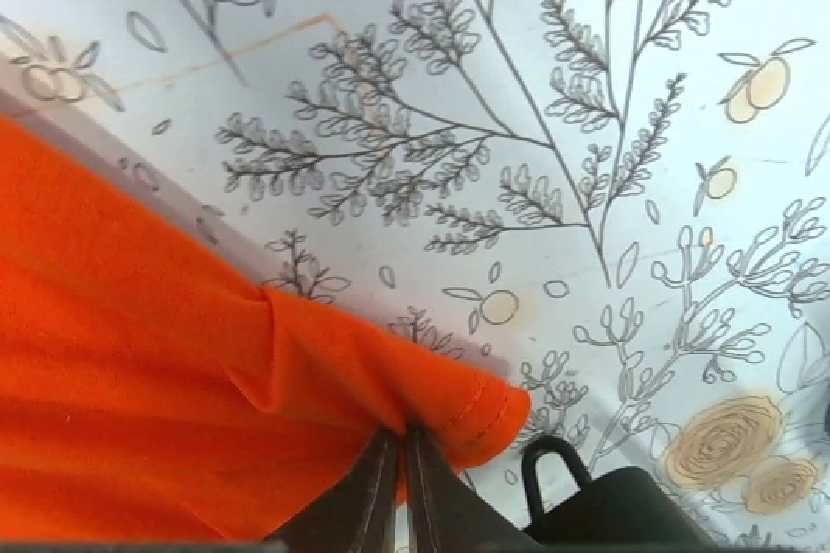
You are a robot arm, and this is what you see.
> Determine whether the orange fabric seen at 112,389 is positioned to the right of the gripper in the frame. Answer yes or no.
no
